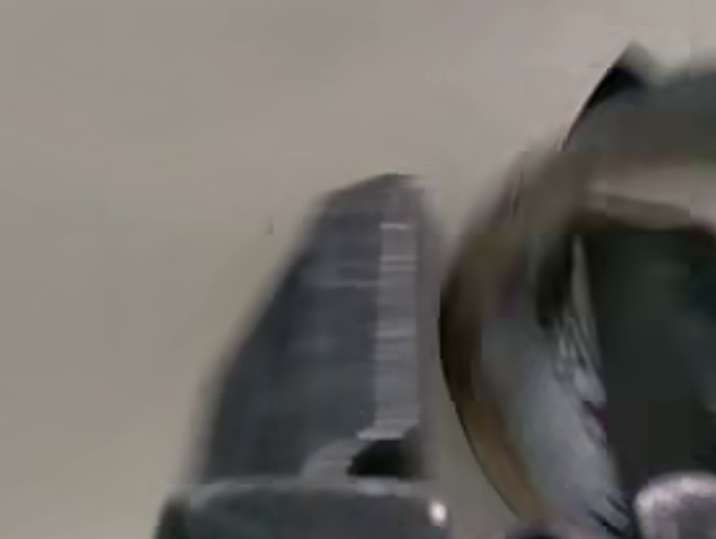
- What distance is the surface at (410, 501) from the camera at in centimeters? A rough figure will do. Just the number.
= 5
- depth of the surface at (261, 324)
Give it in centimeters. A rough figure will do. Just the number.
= 7
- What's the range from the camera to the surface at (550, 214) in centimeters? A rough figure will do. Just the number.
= 9
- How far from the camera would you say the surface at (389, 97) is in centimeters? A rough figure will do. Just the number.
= 11
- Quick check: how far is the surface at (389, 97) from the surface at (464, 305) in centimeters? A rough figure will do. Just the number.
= 3
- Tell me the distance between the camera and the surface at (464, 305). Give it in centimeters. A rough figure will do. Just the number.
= 9
